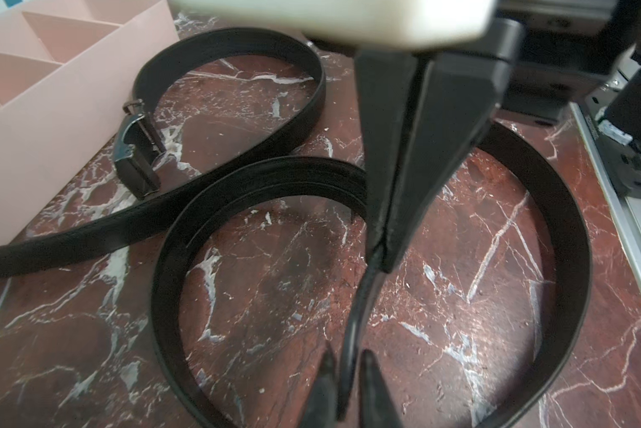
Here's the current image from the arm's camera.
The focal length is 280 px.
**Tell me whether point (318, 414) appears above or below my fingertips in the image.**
below

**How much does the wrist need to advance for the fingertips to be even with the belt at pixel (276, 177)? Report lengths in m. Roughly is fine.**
0.16 meters

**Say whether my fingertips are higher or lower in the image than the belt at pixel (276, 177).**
lower

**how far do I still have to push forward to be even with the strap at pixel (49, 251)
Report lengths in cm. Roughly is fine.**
9 centimeters

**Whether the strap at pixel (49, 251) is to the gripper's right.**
nope

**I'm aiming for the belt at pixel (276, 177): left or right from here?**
left

